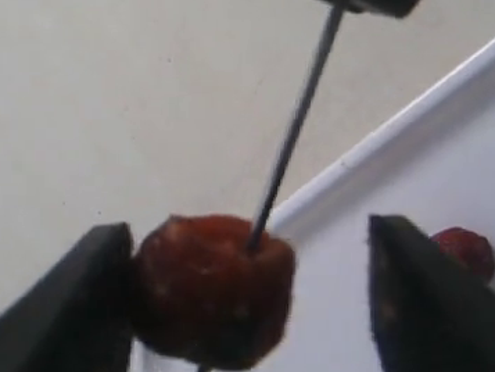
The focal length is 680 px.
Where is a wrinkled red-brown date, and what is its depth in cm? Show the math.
Pixel: (210, 307)
Opposite edges: (133, 281), (290, 301)
Size in the image = √((290 − 133)² + (301 − 281)²) = 158 px
Real size ≈ 2.6 cm
Distance = focal length × real size ÷ size in the image = 680 × 2.6 ÷ 158 = 11.2 cm
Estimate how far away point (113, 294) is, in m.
0.11
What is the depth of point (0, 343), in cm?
8.0
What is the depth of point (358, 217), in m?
0.29
